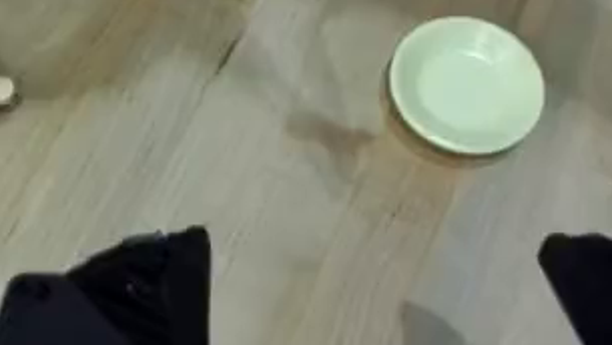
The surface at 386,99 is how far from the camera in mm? 396 mm.
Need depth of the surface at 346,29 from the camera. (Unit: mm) 409 mm.
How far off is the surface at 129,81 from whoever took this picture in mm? 379 mm.
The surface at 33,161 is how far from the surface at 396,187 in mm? 184 mm.
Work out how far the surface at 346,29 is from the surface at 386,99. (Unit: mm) 47 mm.
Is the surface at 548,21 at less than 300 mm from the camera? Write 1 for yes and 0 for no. 0
